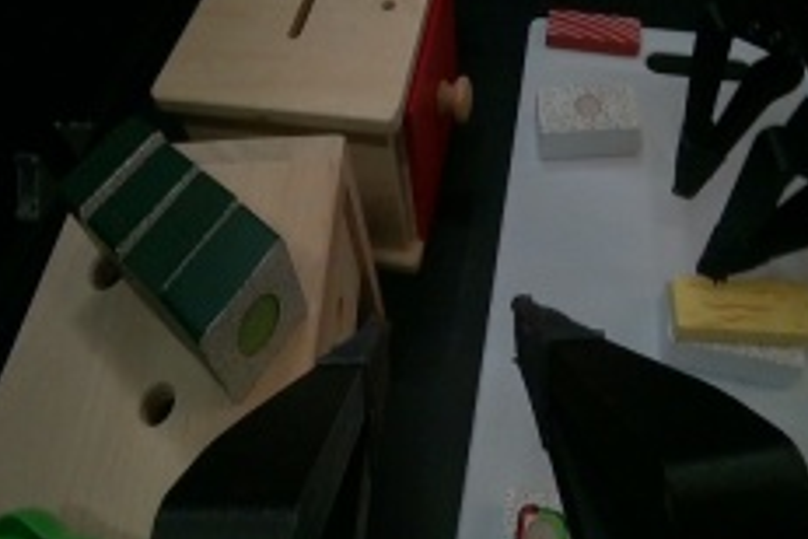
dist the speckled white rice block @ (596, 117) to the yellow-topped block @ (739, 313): 13.9 cm
